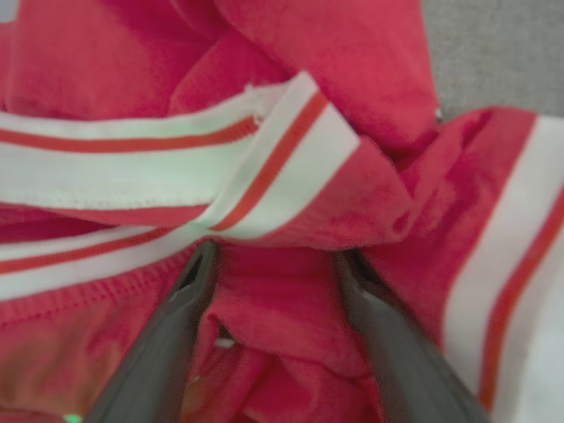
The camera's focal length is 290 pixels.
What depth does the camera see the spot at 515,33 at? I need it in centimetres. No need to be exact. That's 11 cm.
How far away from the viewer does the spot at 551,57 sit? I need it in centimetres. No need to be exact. The camera is 11 cm from the spot at 551,57.
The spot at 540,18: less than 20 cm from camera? yes
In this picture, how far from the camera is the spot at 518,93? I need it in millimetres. It's about 104 mm away.
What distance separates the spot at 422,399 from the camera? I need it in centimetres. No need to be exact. Somewhere near 6 cm.
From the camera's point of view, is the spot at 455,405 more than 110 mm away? no
